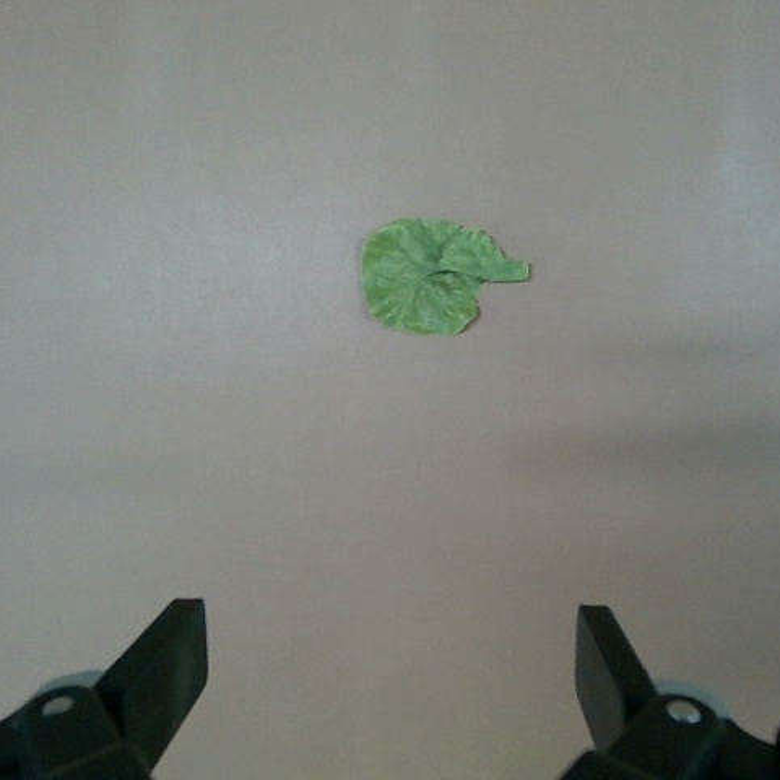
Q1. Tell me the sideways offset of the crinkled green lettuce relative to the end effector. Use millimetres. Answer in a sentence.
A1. That's 5 millimetres to the right.

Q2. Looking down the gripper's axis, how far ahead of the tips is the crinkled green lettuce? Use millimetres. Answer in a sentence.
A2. That'd be 418 millimetres.

